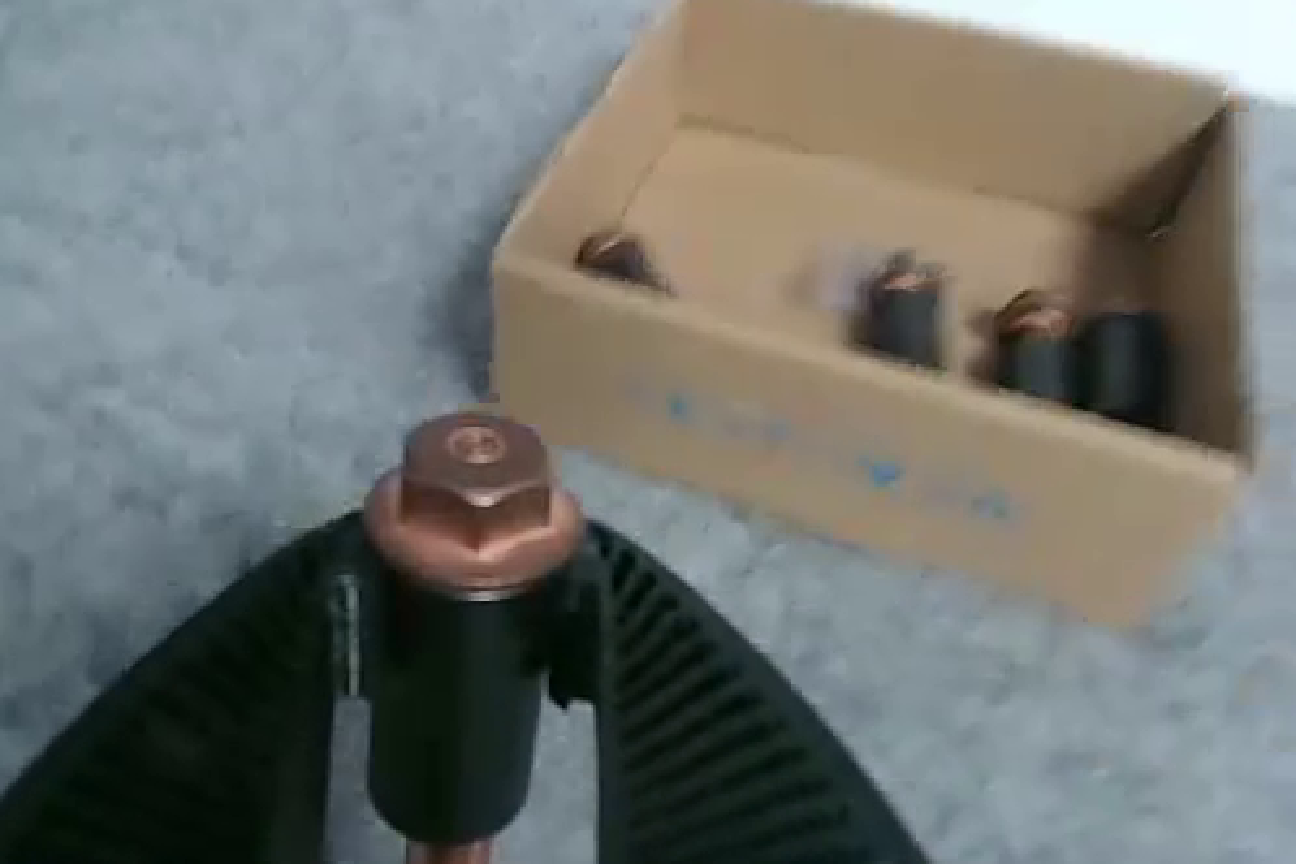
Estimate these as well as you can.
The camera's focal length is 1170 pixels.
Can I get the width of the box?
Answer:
151mm
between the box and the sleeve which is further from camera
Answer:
the box
